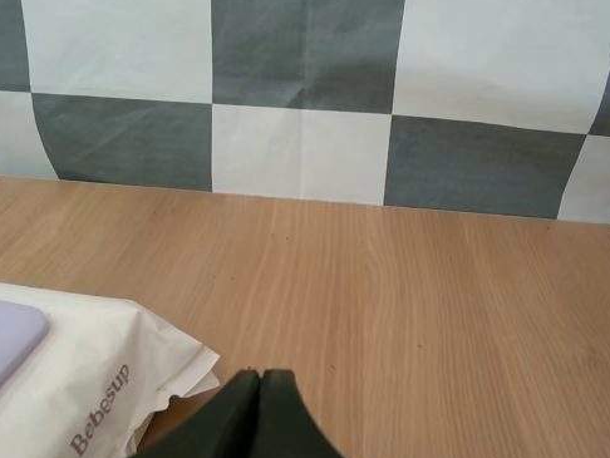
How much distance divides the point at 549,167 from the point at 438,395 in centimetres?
24.6

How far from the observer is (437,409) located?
248mm

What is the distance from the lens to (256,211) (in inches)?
16.65

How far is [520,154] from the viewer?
405 millimetres

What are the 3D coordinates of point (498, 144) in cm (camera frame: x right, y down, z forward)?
(16.2, -7.0, 40.5)

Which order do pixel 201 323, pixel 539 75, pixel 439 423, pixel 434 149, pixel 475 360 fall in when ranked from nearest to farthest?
1. pixel 439 423
2. pixel 475 360
3. pixel 201 323
4. pixel 539 75
5. pixel 434 149

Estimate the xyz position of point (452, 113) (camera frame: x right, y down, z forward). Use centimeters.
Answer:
(12.2, -9.5, 40.3)

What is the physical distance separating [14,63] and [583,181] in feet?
1.618

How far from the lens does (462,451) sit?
0.227m

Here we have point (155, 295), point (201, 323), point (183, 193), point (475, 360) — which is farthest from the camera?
point (183, 193)

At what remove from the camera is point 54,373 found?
0.599 feet

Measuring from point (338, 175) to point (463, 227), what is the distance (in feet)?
0.386

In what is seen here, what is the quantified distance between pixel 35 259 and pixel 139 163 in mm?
130

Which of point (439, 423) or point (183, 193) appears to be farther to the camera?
point (183, 193)

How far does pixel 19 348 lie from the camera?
186mm

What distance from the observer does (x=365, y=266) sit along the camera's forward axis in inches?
14.09

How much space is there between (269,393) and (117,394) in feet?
0.398

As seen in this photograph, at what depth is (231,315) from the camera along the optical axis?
30.9cm

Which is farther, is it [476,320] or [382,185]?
[382,185]

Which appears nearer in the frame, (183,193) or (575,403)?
(575,403)

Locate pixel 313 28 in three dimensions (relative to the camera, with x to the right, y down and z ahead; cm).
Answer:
(0.7, -16.0, 39.9)

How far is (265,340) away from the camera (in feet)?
0.953

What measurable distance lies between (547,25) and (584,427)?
283 mm
